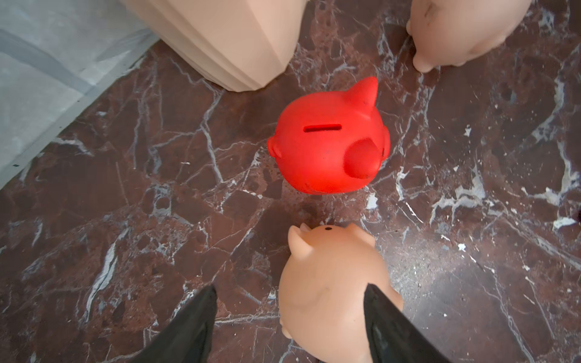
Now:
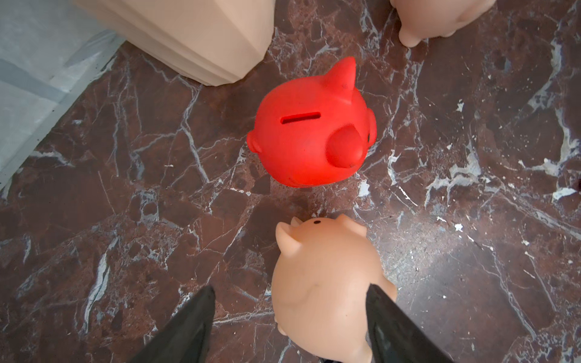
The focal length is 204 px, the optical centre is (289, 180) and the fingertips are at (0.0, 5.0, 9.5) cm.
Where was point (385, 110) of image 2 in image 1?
[396, 128]
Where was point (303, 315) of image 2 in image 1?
[311, 317]
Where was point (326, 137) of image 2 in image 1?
[346, 148]
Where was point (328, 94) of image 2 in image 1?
[349, 108]
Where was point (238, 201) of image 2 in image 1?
[250, 203]
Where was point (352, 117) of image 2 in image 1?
[371, 132]
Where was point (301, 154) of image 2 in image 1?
[320, 161]
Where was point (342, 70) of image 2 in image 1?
[364, 87]
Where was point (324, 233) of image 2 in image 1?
[335, 239]
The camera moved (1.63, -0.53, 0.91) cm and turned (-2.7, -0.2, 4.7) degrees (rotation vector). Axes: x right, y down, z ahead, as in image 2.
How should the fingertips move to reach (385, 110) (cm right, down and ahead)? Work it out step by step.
Same point in image 1: (396, 128)
Lens distortion: small
With the camera's turn undone = (396, 128) rotated by (2.7, 0.2, -4.7) degrees = (393, 109)
Disparity in x = 393 - 385 = 8 px, too small to triangulate
Depth by eye ≈ 26.4 cm
Right of the camera ≈ 12.5 cm
Down from the camera ≈ -8.6 cm
From the fingertips = (right, down, depth) - fingertips = (12.5, -8.6, 26.4) - (0.0, 5.0, 9.5) = (12.5, -13.6, 16.9) cm
Between the fingers? no
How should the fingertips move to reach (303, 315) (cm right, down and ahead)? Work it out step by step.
Same point in image 1: (311, 317)
Lens distortion: small
With the camera's turn undone = (311, 317) rotated by (2.7, 0.2, -4.7) degrees = (322, 301)
Disparity in x = 322 - 303 = 19 px
Pixels from centre = 322 - 289 = 33 px
Depth = (focal length × move right - pixels from centre × move ahead) / disparity = (204 × 1.63 - 33 × 0.91) / 19 = (332.52 - 30.03) / 19 = 302.49 / 19 = 15.9 cm
Right of the camera ≈ 1.1 cm
Down from the camera ≈ 9.9 cm
From the fingertips = (right, down, depth) - fingertips = (1.1, 9.9, 15.9) - (0.0, 5.0, 9.5) = (1.1, 4.9, 6.4) cm
Between the fingers? no
